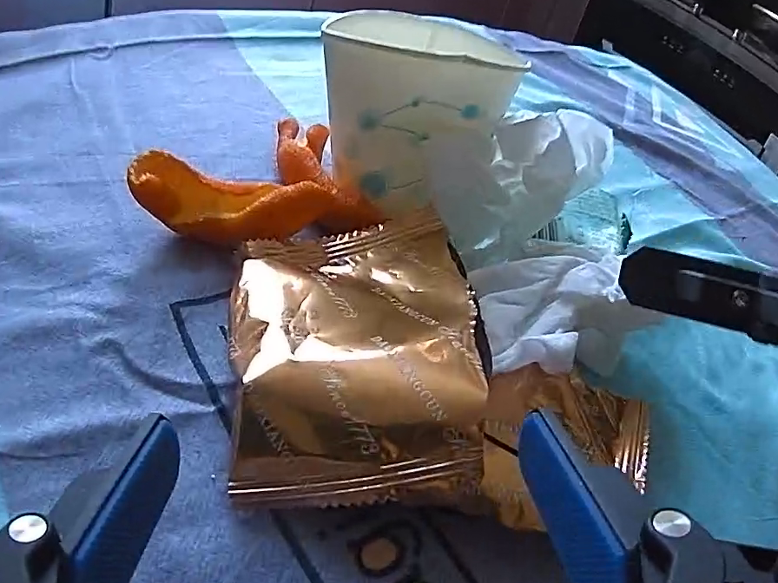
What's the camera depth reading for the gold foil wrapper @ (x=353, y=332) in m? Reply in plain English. Close to 0.145 metres.
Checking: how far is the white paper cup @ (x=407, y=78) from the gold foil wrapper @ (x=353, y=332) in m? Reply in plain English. Approximately 0.092 metres.
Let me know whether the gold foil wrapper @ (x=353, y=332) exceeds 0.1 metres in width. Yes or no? no
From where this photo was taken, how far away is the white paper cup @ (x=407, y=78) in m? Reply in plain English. The white paper cup @ (x=407, y=78) sits about 0.176 metres away.
